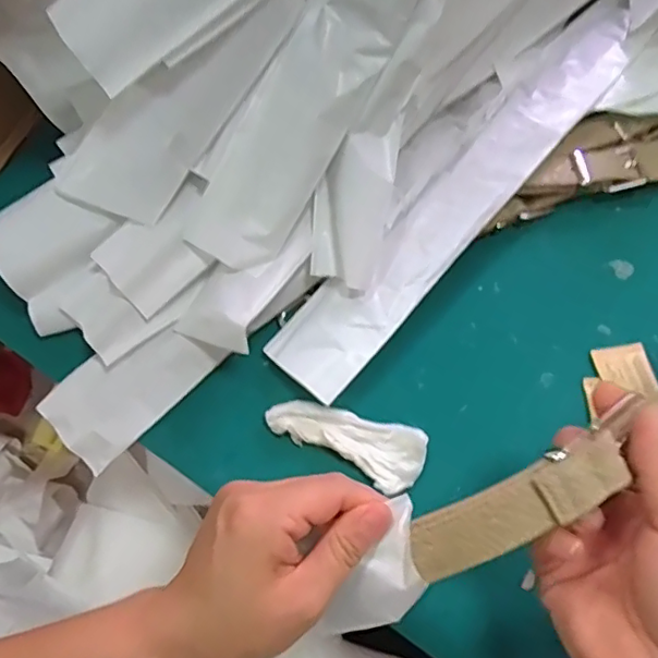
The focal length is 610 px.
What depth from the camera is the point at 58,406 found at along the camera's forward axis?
1.247ft

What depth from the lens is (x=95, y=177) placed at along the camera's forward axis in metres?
0.37

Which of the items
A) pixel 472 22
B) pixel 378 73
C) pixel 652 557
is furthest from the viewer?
pixel 472 22

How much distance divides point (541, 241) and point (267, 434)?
23.1cm

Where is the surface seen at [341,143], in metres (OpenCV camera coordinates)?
(0.007, -0.109, 0.359)

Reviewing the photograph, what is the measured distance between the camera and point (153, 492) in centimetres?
49.6

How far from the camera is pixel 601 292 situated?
413 millimetres

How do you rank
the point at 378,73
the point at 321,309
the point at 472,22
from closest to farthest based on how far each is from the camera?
the point at 378,73, the point at 321,309, the point at 472,22

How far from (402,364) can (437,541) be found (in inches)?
5.58

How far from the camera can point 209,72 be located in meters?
0.34

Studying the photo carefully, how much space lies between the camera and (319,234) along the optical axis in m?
0.38

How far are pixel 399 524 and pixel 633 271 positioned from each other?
10.25 inches

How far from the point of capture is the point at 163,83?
34.3cm

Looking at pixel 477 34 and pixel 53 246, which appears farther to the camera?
pixel 477 34

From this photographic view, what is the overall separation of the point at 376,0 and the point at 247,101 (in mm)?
90

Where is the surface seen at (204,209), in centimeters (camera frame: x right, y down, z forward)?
(-7.5, -7.2, 36.6)

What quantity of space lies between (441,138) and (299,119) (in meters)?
0.12

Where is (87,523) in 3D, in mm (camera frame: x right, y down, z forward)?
(-199, 161, 504)

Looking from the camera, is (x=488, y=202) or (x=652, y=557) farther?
(x=488, y=202)

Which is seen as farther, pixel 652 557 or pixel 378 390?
pixel 378 390

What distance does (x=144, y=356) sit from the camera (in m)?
0.38

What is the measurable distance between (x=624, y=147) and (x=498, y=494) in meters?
0.30

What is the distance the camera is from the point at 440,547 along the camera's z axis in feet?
0.88
